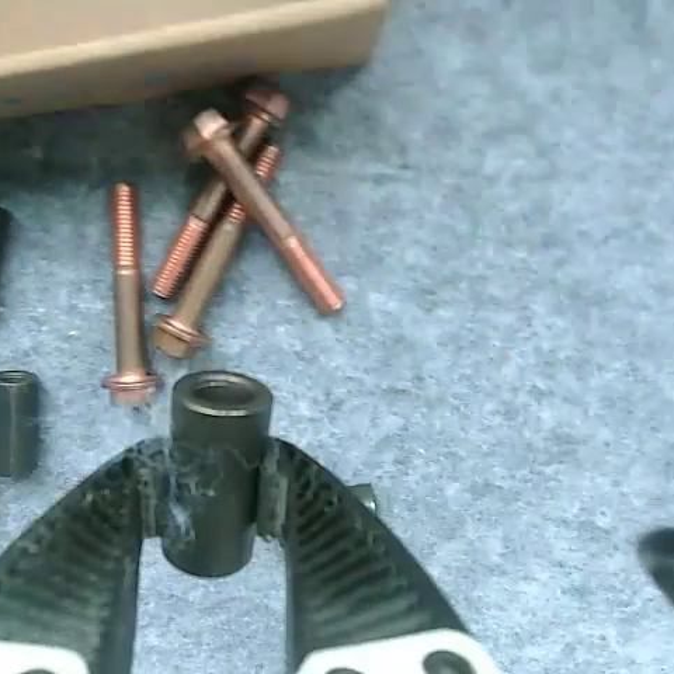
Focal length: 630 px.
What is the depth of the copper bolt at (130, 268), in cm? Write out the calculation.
Real span ≈ 7.3 cm
Opposite edges: (130, 186), (130, 405)
Span in pixels = 405 − 186 = 219 px
Depth = focal length × real span ÷ span in pixels = 630 × 7.3 ÷ 219 = 21.0 cm
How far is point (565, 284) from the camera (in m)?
0.200
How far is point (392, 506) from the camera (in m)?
0.221
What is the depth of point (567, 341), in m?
0.203
